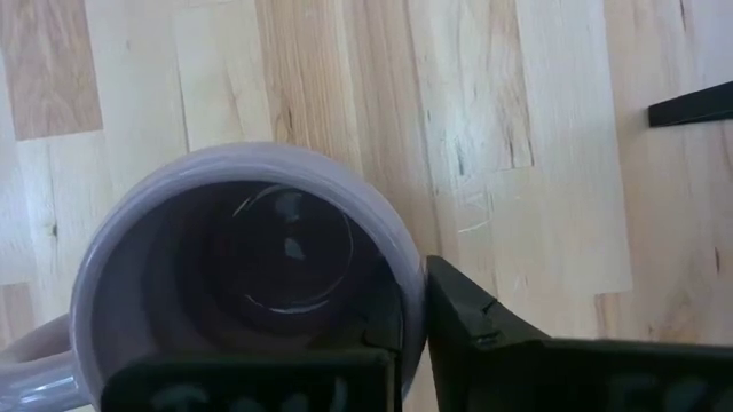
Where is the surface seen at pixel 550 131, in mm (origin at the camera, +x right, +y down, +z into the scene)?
(93, -40, 189)

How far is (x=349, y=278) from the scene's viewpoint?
0.14 meters

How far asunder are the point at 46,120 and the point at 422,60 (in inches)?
7.79

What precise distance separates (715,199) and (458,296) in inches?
7.68

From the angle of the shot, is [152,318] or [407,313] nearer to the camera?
[407,313]

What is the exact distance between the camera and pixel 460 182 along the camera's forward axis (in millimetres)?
191

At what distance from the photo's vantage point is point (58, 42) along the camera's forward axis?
0.19 meters

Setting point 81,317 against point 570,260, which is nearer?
point 81,317

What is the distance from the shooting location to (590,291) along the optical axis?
19.2 centimetres

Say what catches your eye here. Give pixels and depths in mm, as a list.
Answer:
- mug [241, 275]: 137 mm

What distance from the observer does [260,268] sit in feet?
0.46

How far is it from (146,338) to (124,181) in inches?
4.75

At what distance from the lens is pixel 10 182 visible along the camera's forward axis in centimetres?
19.4

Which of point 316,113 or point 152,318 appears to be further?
point 316,113

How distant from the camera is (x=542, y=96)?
189 millimetres

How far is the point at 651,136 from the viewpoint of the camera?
0.619ft

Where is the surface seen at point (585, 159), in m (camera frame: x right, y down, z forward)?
(0.111, -0.025, 0.189)

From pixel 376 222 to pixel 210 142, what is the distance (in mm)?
141
